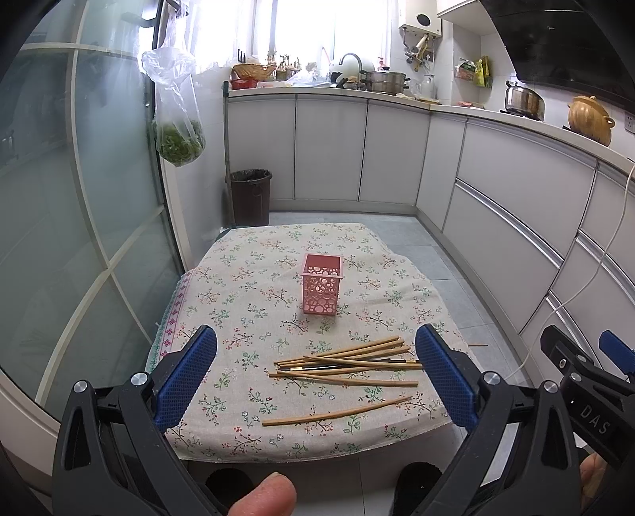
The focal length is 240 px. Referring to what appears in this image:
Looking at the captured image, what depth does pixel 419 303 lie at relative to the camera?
54.6cm

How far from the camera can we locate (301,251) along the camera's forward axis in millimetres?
702

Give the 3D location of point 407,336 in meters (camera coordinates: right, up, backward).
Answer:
(0.189, -0.159, -0.467)

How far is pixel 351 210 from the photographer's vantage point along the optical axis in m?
1.623

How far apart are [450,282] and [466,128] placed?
78.2 cm

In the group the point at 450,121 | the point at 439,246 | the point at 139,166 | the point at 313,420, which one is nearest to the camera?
the point at 313,420

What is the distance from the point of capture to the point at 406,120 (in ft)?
4.134

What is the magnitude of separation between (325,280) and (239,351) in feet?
0.705

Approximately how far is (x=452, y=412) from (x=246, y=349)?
420mm

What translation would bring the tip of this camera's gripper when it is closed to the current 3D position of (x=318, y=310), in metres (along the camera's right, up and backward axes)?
(0.004, -0.074, -0.380)

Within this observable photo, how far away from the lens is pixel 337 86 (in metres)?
1.195

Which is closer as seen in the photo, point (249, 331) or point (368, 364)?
point (368, 364)

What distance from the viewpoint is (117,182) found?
329 mm

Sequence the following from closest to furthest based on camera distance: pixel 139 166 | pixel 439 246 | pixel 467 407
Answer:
pixel 467 407 < pixel 139 166 < pixel 439 246

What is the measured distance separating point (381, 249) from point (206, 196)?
85.1cm

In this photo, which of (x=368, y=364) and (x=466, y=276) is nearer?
(x=368, y=364)

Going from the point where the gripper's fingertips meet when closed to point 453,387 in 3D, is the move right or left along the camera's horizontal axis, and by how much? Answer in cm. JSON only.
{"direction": "right", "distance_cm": 5.2}

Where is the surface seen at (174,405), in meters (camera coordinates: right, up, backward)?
(-0.052, -0.053, -0.067)

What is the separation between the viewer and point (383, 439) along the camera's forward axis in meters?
0.300

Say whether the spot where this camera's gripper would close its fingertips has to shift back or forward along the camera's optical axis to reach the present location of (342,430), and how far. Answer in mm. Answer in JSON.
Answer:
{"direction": "forward", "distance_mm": 176}

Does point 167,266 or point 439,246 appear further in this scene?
point 439,246

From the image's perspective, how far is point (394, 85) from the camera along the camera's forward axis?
4.191 feet

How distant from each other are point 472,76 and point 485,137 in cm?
93.4

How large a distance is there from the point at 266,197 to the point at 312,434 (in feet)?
4.102

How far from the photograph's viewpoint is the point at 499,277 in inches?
31.39

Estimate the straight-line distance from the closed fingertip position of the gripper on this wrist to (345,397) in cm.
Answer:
30.3

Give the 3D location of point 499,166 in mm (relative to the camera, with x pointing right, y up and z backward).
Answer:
(750, 383, -747)
